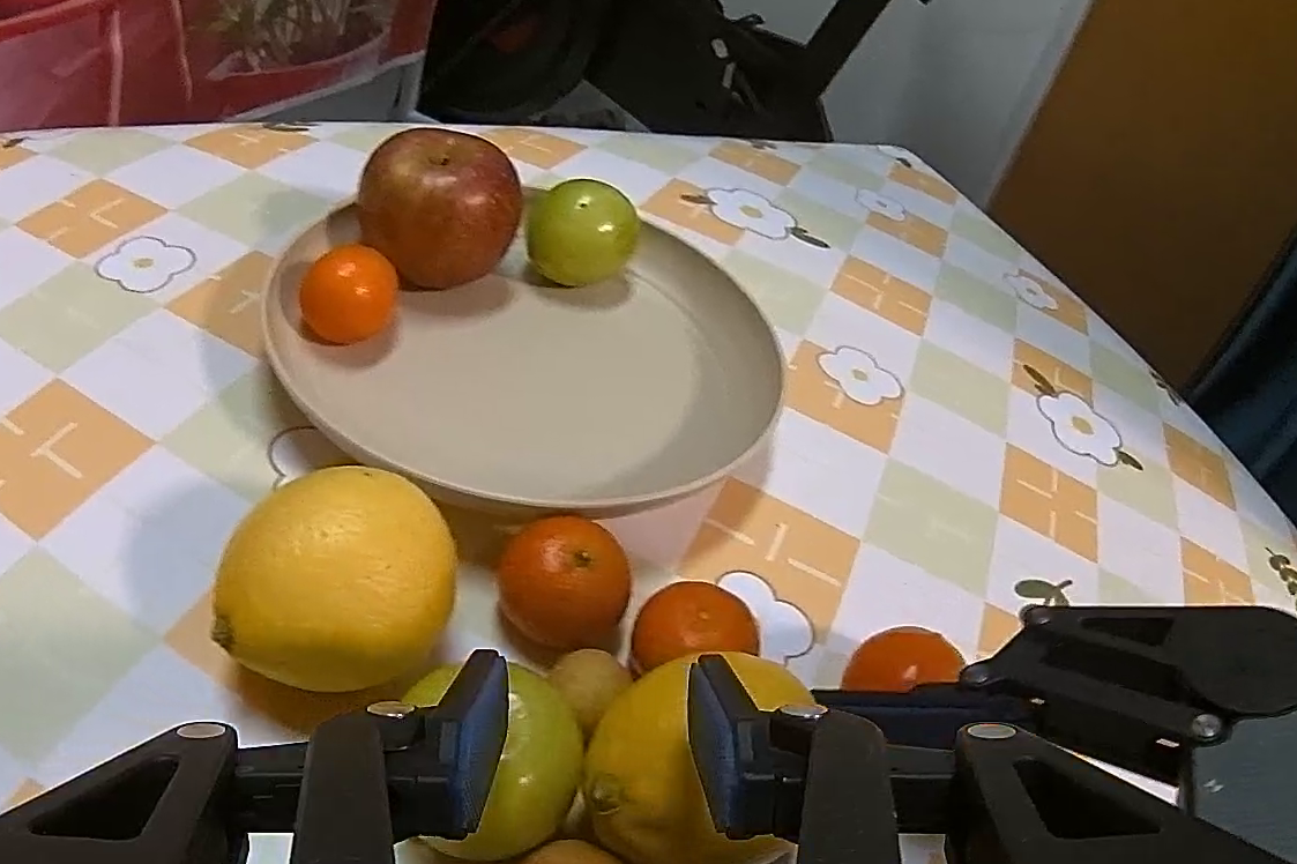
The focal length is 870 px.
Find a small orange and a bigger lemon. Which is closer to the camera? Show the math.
Small orange: pixel (351, 284), depth ~ 29.4 cm
Bigger lemon: pixel (337, 576), depth ~ 19.3 cm
Depths: 19.3 < 29.4
Closer to the camera: bigger lemon
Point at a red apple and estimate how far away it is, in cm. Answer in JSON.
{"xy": [440, 196], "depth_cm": 31.0}
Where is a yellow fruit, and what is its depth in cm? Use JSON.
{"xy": [646, 801], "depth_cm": 17.6}
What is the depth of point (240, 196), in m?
0.376
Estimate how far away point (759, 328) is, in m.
0.346
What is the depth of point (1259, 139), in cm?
64.1
